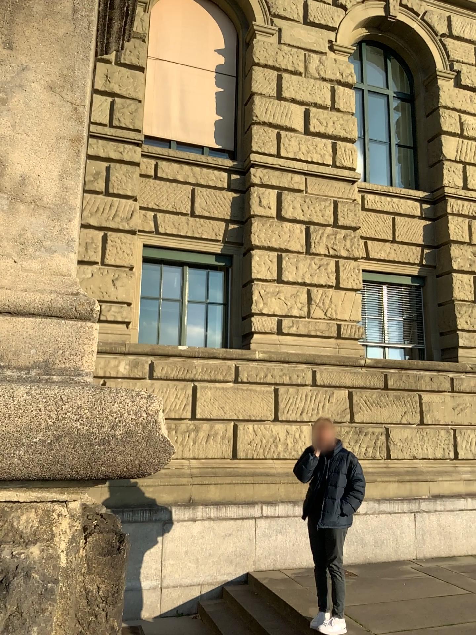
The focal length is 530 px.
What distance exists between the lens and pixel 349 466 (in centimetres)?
484

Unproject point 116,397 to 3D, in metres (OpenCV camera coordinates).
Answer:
(-0.19, 0.14, 0.84)

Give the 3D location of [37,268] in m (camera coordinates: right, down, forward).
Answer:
(-0.39, -0.08, 1.02)

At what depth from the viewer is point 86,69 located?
3.73 feet

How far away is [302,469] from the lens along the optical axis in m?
4.98

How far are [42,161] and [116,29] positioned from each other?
2.17ft

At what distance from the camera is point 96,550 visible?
0.95 meters

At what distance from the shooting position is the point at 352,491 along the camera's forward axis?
4.78 metres

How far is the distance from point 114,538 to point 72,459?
27 centimetres

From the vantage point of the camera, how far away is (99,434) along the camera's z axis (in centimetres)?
81

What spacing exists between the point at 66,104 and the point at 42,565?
34.5 inches

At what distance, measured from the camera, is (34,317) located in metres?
0.98

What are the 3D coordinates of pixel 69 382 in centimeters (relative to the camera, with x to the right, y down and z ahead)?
(-28, 12, 88)

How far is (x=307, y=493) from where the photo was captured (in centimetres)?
496

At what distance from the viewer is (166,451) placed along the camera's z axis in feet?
2.80
